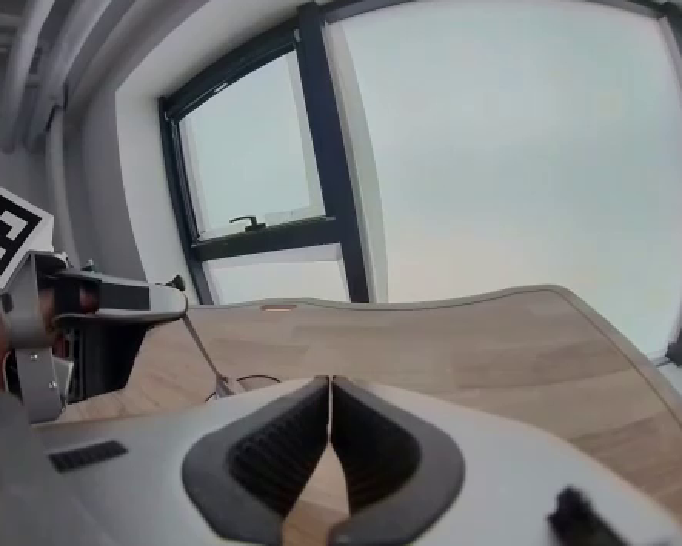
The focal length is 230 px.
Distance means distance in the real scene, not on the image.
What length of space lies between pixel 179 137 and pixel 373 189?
3.549 feet

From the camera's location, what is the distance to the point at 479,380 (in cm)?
25.2

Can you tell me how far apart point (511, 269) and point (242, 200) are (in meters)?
1.182

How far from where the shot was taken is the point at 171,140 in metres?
0.959

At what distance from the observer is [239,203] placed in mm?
1029

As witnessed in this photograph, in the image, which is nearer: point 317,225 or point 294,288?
point 317,225

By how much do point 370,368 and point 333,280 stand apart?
2.209 ft

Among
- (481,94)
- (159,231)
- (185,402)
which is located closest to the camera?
(185,402)

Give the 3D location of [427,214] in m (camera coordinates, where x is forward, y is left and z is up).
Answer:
(0.800, -0.313, 0.210)

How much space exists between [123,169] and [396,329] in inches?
51.30

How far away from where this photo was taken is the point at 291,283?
3.460 feet

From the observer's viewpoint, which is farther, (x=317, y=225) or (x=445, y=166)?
(x=317, y=225)

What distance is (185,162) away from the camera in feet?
3.345

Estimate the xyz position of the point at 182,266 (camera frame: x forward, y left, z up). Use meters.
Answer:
(1.093, 0.849, 0.027)

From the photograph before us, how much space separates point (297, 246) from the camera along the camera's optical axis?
3.080 ft

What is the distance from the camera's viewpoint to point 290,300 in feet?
2.114

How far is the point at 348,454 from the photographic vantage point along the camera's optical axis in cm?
9.2
